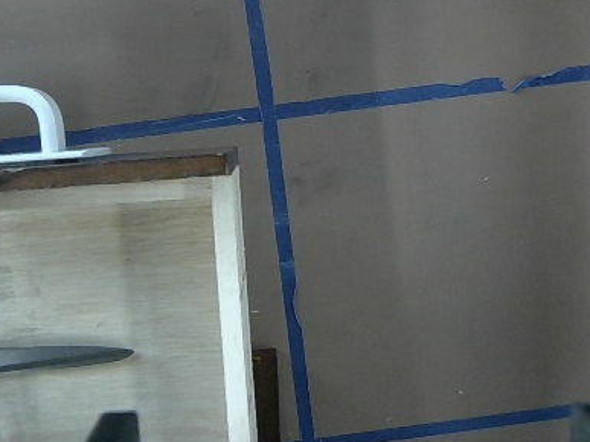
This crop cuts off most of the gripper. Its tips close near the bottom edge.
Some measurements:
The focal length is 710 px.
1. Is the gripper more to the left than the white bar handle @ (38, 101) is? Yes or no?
No
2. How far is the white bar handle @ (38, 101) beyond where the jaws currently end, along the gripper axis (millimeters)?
155
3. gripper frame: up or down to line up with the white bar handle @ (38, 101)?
up
